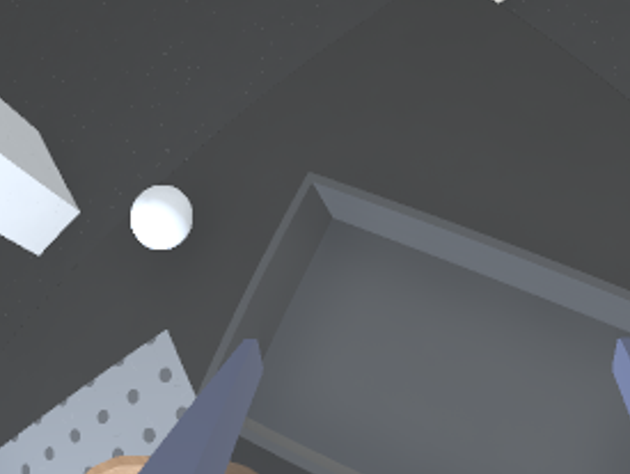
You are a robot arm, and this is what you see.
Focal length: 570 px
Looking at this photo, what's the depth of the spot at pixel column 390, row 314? 0.305m
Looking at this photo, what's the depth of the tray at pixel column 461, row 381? 0.281m
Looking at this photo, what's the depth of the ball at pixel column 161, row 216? 0.332m
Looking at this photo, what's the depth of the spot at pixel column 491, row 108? 0.341m
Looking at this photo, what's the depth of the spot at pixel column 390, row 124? 0.355m
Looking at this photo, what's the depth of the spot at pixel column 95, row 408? 0.339m
